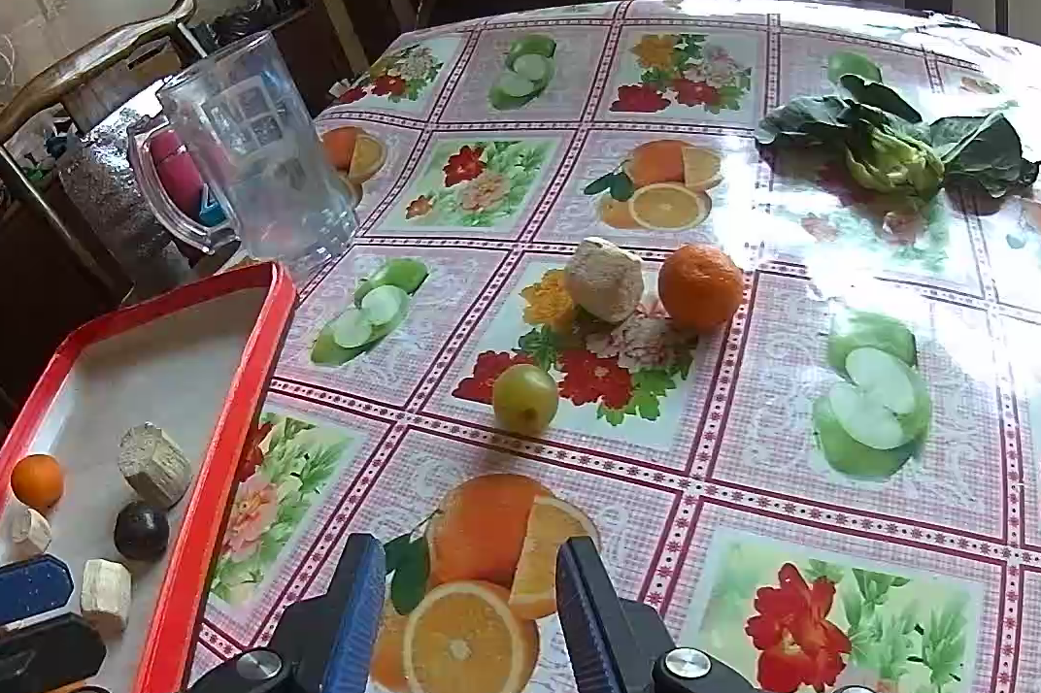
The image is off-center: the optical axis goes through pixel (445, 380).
Operator: Estimate the offset from the camera to the beige chunk in inches, expressed along x right, y down, z forward.
Robot: (2.4, -2.0, 9.6)
